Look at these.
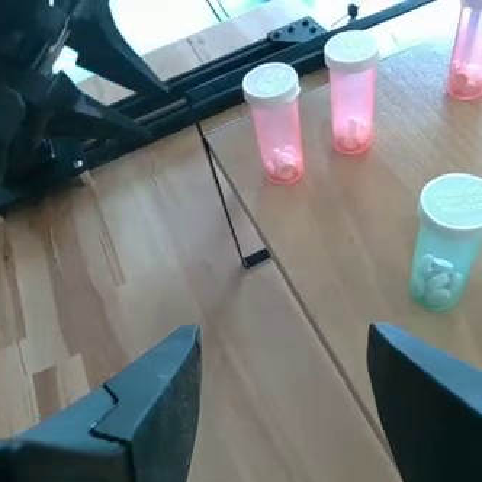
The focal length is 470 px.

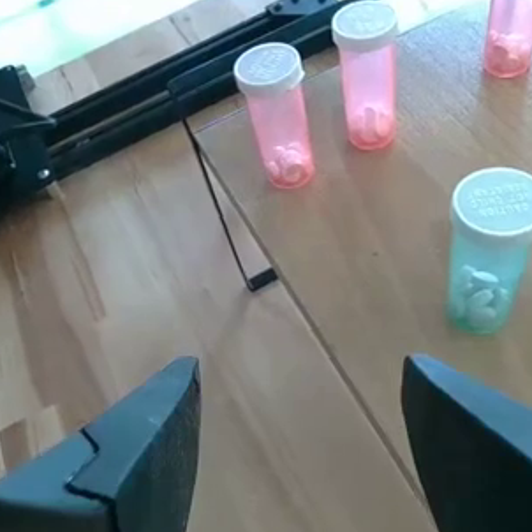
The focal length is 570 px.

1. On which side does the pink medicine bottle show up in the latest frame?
Right.
